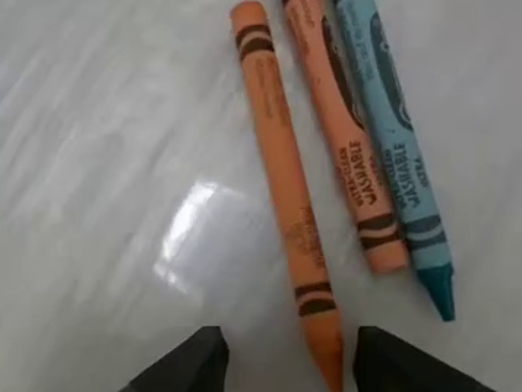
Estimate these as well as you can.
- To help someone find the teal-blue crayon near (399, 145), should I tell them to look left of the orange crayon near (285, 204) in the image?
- no
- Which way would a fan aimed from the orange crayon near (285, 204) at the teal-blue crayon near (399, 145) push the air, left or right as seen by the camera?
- right
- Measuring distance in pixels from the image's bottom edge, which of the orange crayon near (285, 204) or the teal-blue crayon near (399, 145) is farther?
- the teal-blue crayon
